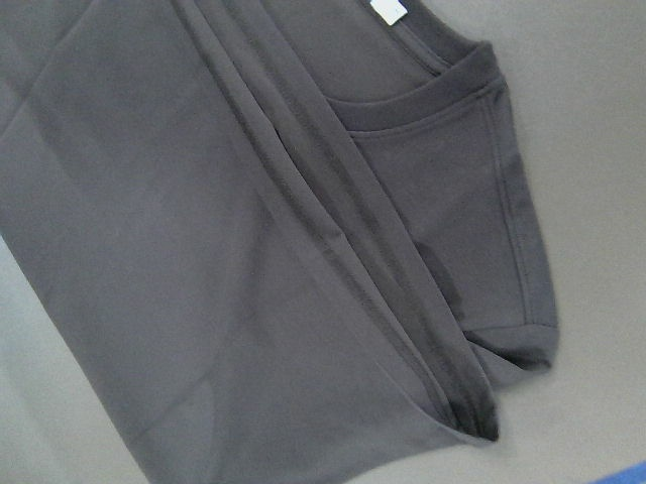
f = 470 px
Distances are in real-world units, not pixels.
point-to-point distance the spot at pixel (x=13, y=171)–the spot at pixel (x=369, y=234) ... 0.324 m.
the spot at pixel (x=13, y=171) observed depth ... 0.403 m.
camera depth of the spot at pixel (x=369, y=234) ... 0.288 m.
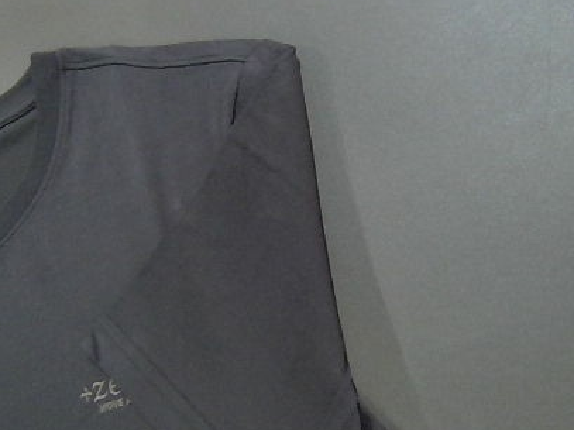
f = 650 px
point-to-point distance the spot at pixel (x=123, y=143)–the spot at pixel (x=485, y=333) ... 0.221 m.
the spot at pixel (x=411, y=41) observed depth ... 0.316 m.
camera depth of the spot at pixel (x=153, y=114) ... 0.366 m.
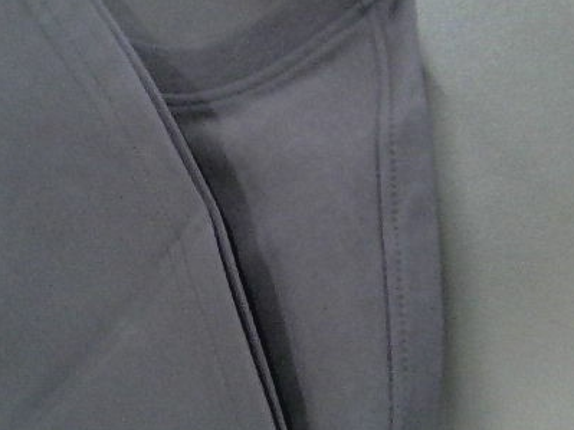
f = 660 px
point-to-point distance the spot at pixel (x=99, y=229)–the spot at pixel (x=456, y=272) ... 0.130 m.
the spot at pixel (x=99, y=229) observed depth ... 0.248 m.
camera depth of the spot at pixel (x=222, y=194) ... 0.236 m.
